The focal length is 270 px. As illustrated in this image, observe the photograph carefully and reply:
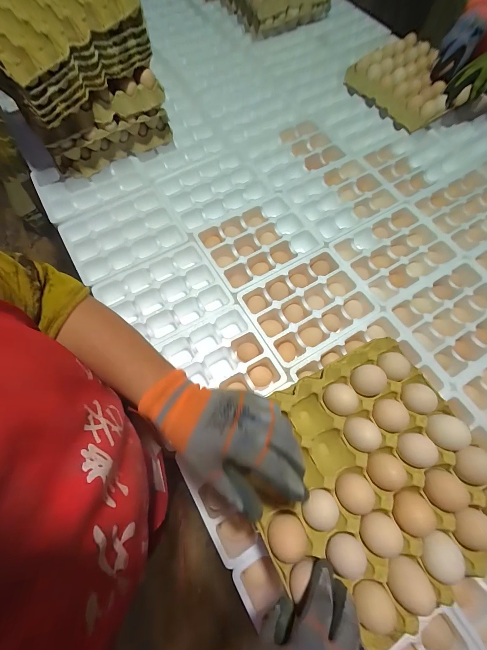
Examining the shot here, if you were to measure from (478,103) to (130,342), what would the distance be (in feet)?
3.672

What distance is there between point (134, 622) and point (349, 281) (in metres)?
1.475

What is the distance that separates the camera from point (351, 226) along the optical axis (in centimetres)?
62.3

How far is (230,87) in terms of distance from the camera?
2.652 feet

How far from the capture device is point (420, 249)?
0.601 meters

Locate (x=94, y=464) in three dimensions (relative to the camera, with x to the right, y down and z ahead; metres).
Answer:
(-0.129, 0.121, 0.225)

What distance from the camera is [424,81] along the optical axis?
714 millimetres

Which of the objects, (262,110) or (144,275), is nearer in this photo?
(144,275)

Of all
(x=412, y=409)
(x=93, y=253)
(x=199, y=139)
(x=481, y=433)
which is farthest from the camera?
(x=199, y=139)

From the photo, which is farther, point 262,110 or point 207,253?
point 262,110

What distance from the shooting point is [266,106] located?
0.748 meters

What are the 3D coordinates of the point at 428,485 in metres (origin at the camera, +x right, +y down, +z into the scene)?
(0.229, 0.200, 0.330)

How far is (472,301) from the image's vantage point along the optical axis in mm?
572

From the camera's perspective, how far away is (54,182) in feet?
2.057

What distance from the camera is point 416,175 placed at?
68.0 centimetres

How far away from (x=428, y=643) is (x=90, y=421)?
569mm

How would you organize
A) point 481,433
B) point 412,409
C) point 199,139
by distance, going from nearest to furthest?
point 412,409
point 481,433
point 199,139

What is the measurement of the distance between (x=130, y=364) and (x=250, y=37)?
3.471 ft

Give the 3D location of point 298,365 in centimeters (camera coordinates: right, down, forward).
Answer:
(10.2, 7.6, 49.9)

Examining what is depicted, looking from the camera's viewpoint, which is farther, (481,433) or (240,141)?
(240,141)

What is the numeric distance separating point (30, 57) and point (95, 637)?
0.743 metres

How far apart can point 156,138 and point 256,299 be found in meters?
0.486

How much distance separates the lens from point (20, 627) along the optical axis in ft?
0.459
